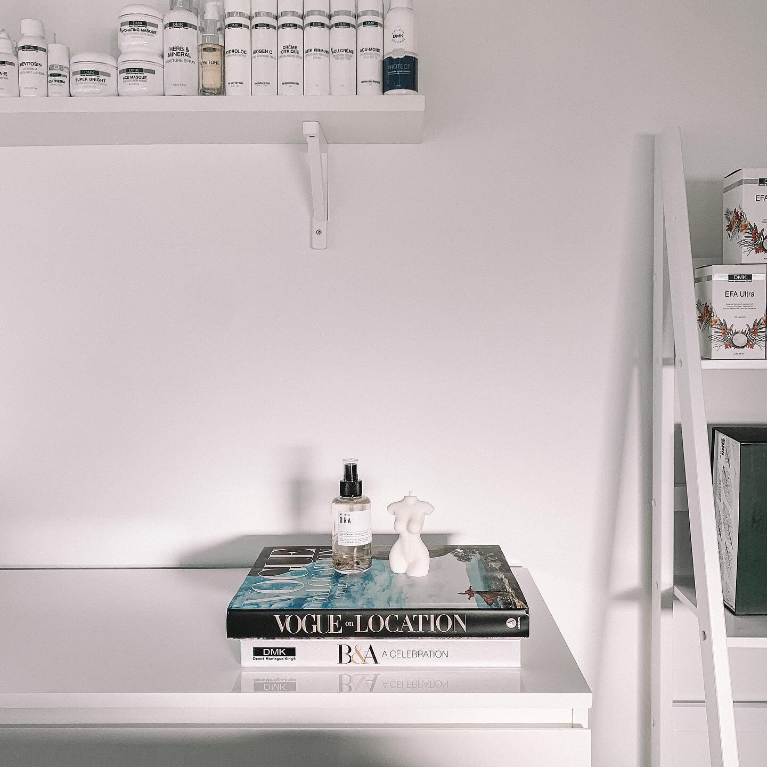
distance from camera to the white skincare jar at <140, 29>? Reply in plain English. Depth: 1.47 meters.
What's the camera's distance to the spot at pixel <315, 406>? Reply in plain English. Roughly 1.65 meters from the viewpoint.
Is it more than 2.8 meters from the camera to the hardcover book at <378, 598>? (Y/N) N
Is the black book spine at <376, 623> further back in the scene than the white skincare bottle at <32, 59>? (Y/N) N
